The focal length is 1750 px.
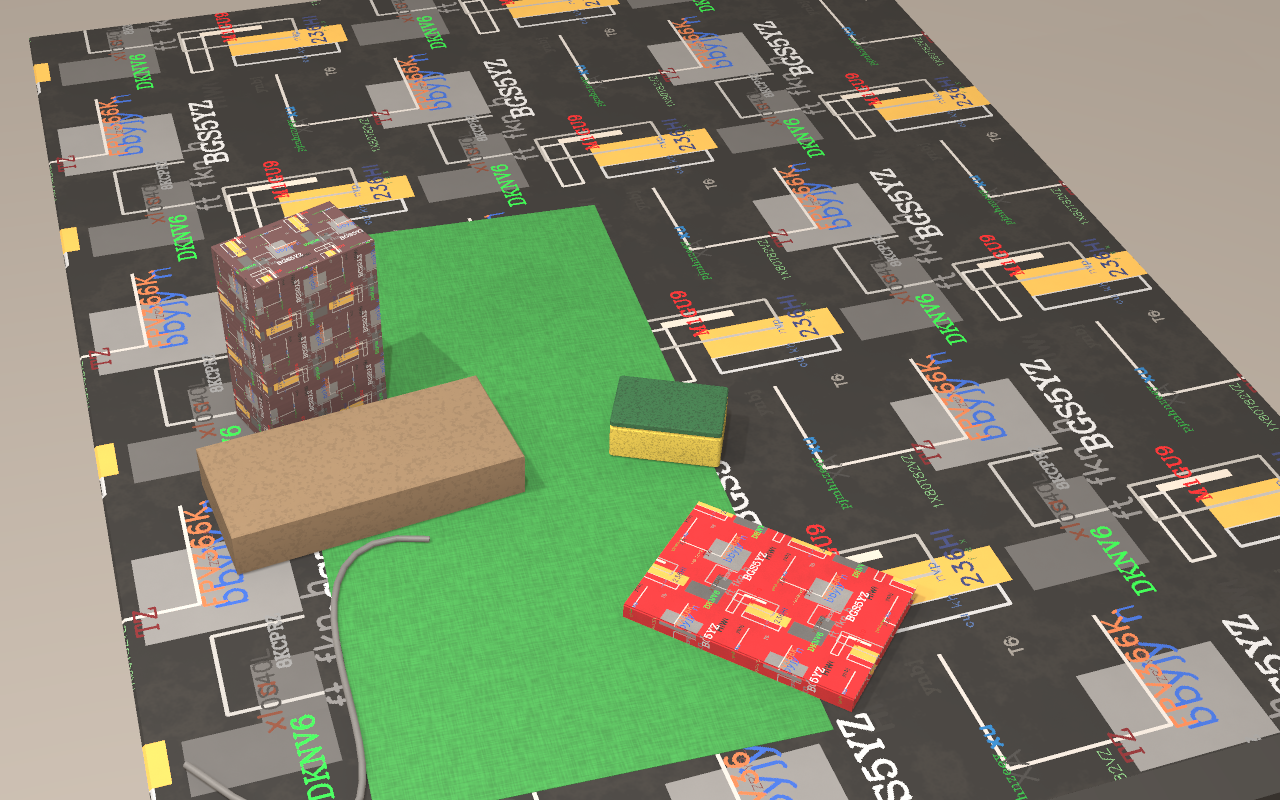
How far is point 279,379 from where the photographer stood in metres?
1.29

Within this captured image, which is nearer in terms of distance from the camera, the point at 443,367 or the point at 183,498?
the point at 183,498

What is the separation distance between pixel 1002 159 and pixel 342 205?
2.065ft

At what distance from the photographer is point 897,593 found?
4.027 ft

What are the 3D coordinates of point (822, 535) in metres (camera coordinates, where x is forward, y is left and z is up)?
(1.287, -0.134, -0.100)

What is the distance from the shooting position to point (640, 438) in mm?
1327

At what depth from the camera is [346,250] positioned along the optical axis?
4.142 ft

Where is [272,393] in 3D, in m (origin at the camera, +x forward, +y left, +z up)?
(1.291, 0.272, 0.005)

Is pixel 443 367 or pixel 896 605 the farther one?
pixel 443 367

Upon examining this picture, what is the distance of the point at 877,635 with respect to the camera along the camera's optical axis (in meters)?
1.20

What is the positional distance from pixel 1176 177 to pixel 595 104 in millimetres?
1524

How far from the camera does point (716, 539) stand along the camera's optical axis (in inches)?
49.68

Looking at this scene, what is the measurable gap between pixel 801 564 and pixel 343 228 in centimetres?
41.4

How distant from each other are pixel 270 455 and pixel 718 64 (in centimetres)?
74.1

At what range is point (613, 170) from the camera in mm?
1646

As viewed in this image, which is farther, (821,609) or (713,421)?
(713,421)

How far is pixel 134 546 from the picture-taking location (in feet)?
4.12
